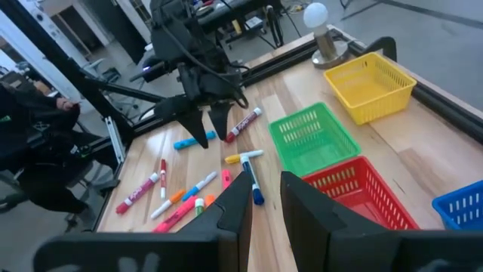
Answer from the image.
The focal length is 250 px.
fingertip distance (the blue basket at [458, 206]) ... 27.9 centimeters
